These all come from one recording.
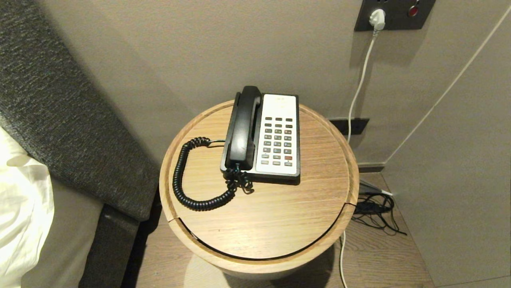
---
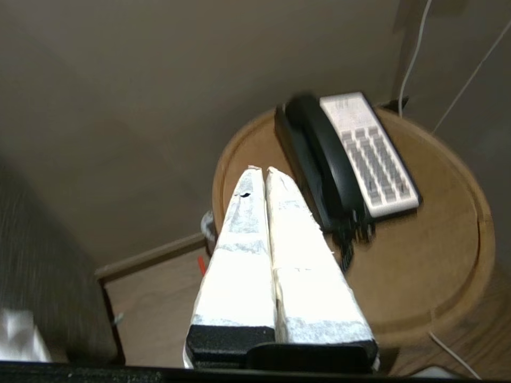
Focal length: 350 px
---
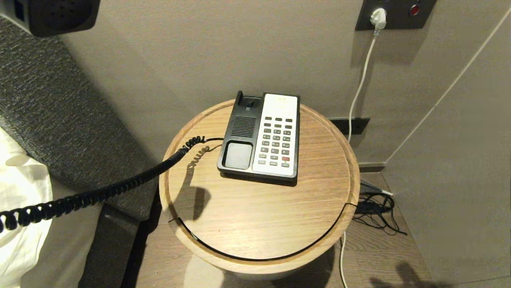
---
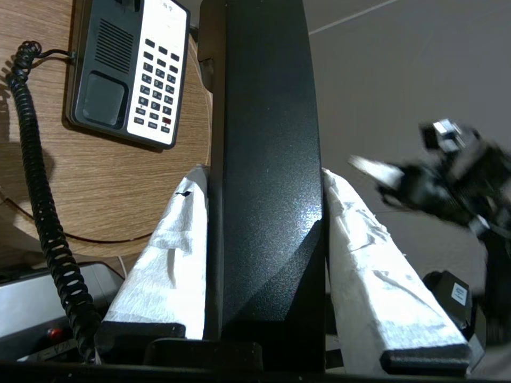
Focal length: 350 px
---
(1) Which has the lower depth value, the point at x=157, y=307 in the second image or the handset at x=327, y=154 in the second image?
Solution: the handset at x=327, y=154 in the second image
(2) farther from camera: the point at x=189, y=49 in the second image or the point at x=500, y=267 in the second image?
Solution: the point at x=500, y=267 in the second image
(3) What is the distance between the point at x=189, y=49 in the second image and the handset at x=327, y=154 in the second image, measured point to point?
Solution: ~281 millimeters
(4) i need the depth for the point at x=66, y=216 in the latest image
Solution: ~385 millimeters
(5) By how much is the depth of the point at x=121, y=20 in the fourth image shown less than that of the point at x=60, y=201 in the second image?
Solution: 268 millimeters
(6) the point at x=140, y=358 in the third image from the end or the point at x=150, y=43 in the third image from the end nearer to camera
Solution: the point at x=150, y=43 in the third image from the end
